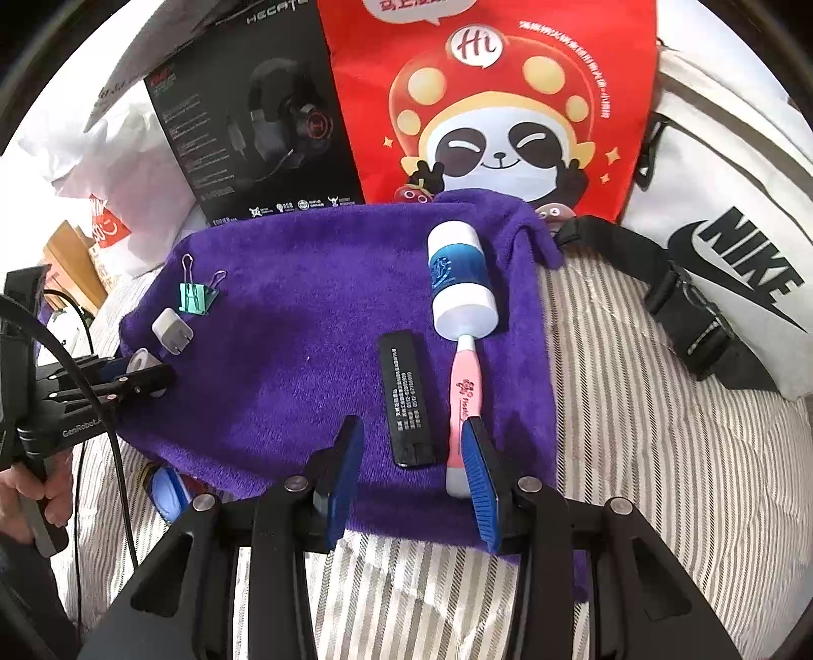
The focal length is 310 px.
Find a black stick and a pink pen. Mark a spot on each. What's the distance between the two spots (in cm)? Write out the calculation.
Black stick: pixel (407, 396), depth ≈ 15.8 cm
Pink pen: pixel (460, 401), depth ≈ 15.2 cm
Gap across the image ≈ 2.7 cm
Depth gap = 15.8 − 15.2 = 0.6 cm
Distance = √(gap across the image² + depth gap²) = √(2.7² + 0.6²) = 2.8 cm
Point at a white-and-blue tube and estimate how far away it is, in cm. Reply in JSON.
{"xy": [460, 279], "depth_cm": 16.5}
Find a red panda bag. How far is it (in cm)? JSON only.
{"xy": [498, 102], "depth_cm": 15.6}
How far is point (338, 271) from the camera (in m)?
0.230
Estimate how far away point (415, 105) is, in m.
0.170
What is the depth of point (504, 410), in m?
0.153
